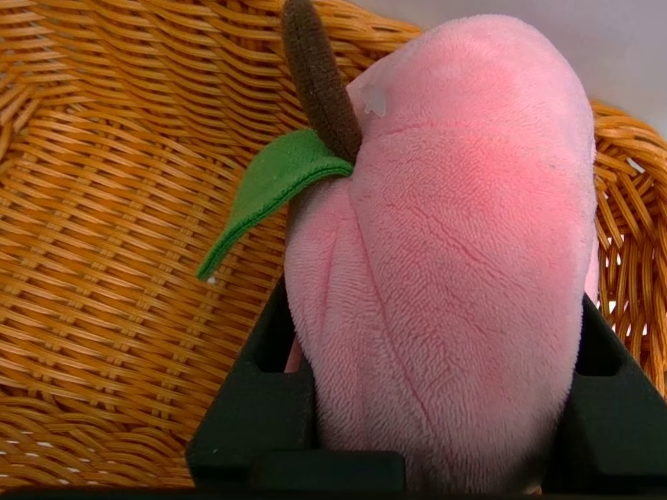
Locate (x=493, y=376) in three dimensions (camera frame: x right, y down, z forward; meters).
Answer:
(0.026, 0.021, 0.071)

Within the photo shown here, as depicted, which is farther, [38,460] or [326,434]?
[38,460]

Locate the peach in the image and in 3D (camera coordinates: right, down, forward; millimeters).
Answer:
(445, 264), at (18, 2, 73)

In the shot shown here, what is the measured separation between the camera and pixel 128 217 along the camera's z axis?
20.7 cm

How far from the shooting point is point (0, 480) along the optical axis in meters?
0.147

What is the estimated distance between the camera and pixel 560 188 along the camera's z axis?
0.076 metres

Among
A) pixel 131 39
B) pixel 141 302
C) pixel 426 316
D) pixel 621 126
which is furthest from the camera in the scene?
pixel 141 302

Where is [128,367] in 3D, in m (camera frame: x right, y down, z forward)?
(-0.084, 0.049, 0.194)

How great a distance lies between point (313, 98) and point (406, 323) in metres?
0.047

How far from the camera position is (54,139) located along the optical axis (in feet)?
0.687

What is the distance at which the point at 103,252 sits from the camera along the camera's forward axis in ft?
0.664

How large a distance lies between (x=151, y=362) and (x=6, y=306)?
6.0cm

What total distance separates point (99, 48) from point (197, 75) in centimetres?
4.0

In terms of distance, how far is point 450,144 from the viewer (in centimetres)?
7.9

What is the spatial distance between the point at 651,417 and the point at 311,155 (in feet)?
0.265

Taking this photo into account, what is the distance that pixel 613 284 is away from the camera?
0.483ft

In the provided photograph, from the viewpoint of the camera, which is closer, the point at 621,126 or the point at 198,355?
the point at 621,126

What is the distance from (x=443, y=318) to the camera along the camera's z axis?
7.2cm
